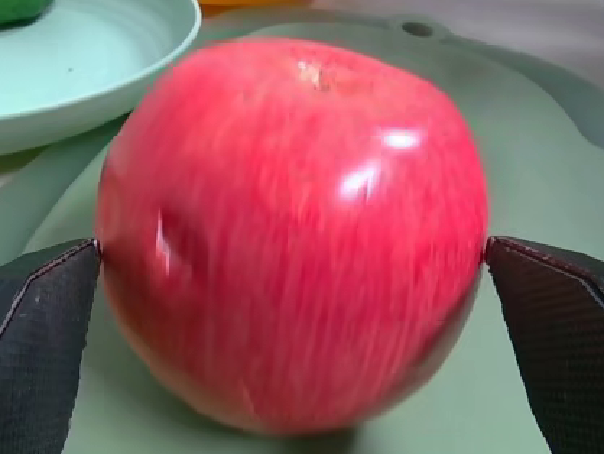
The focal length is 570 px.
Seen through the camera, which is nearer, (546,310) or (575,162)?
(546,310)

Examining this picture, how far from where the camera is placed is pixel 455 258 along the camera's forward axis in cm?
9.7

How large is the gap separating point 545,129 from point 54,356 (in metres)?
0.23

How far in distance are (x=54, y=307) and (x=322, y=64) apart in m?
0.07

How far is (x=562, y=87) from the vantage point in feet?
0.95

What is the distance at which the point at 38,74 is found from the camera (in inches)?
8.53

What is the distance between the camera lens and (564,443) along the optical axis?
84 millimetres

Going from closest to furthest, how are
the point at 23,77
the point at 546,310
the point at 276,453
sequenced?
the point at 546,310, the point at 276,453, the point at 23,77

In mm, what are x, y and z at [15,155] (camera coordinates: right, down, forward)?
(-94, -23, 177)

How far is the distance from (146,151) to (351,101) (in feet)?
0.12

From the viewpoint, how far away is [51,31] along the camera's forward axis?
9.72 inches

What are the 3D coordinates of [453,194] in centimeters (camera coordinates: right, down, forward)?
(2.5, -0.6, 9.9)

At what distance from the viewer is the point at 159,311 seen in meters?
0.09

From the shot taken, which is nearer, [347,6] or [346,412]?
[346,412]

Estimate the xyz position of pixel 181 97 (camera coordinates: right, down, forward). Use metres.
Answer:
(-0.022, -0.023, 0.100)

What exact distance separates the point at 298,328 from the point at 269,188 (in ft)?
0.07

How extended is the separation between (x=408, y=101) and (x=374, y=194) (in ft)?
0.08

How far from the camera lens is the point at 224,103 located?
96 millimetres

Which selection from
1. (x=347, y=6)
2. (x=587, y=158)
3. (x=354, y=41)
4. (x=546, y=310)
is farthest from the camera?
(x=347, y=6)

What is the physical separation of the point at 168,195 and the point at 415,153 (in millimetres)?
41

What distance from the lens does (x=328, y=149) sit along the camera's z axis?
3.59 inches

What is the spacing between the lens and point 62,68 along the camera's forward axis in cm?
22.2

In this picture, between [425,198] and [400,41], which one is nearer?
[425,198]
